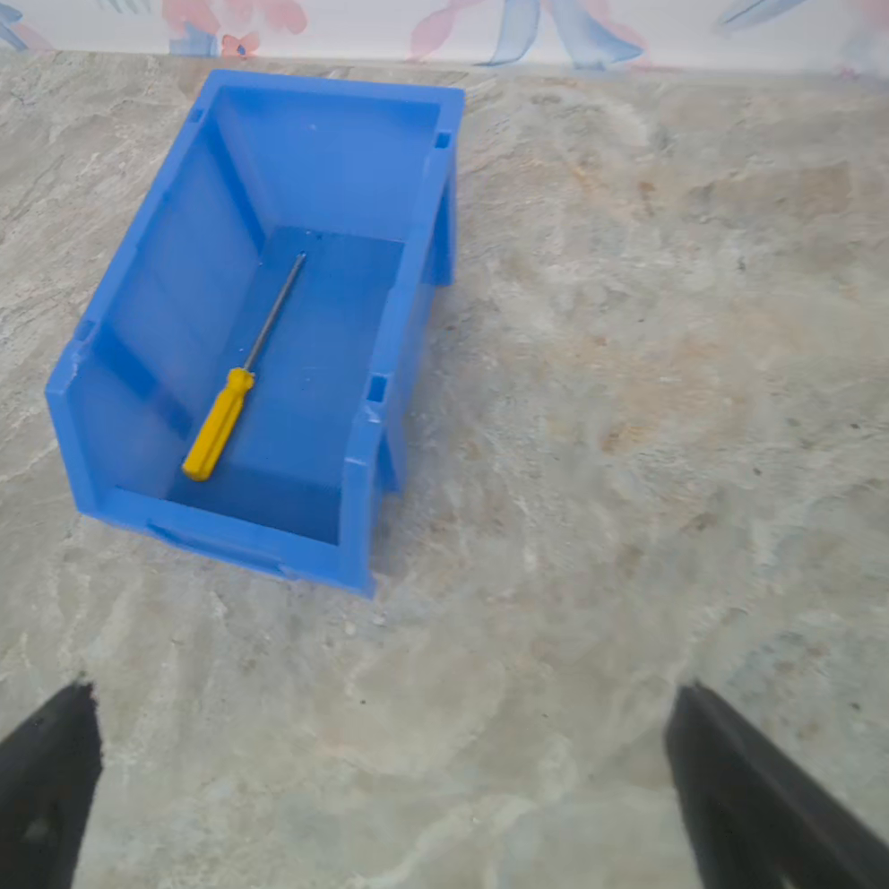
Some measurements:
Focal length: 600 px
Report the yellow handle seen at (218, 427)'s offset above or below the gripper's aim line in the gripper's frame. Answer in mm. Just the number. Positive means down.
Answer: 104
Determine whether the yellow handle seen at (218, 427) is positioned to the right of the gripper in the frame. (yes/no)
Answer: no
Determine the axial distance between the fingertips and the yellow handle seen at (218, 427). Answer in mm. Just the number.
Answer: 250
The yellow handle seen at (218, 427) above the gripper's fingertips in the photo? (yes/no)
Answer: yes
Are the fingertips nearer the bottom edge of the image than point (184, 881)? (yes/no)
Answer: no
